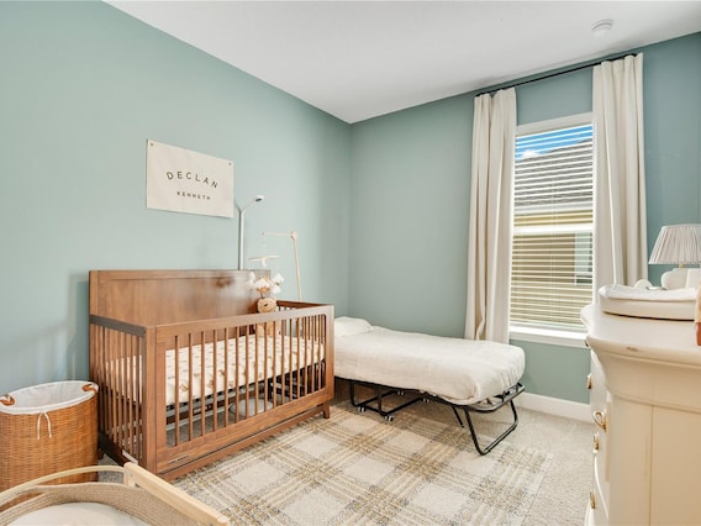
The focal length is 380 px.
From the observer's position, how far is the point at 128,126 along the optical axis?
2.32 metres

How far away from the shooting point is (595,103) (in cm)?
262

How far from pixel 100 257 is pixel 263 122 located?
1635mm

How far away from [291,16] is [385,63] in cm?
80

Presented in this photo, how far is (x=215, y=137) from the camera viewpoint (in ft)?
9.11

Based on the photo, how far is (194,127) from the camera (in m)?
2.65

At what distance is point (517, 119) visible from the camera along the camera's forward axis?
9.87 feet

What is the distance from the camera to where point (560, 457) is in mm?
2119

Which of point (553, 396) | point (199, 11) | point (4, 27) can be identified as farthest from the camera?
point (553, 396)

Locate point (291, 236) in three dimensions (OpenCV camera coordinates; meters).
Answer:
(-0.50, -0.23, 3.21)

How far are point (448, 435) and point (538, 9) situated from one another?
262cm

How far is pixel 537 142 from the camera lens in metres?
2.98

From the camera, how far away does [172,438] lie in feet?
7.15

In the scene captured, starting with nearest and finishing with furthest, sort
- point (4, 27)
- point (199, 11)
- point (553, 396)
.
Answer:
point (4, 27) < point (199, 11) < point (553, 396)

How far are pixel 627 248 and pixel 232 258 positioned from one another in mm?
2769

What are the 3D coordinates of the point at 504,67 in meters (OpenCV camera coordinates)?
(1.16, -1.47, 2.82)

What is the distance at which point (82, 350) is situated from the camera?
2.15m

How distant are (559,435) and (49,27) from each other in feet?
12.4

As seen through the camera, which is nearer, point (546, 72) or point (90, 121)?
point (90, 121)

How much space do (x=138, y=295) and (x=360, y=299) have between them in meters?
2.17

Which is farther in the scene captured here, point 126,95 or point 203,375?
point 126,95

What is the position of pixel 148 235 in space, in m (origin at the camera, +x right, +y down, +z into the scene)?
(-1.30, -0.18, 2.43)

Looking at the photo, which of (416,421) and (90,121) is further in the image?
(416,421)
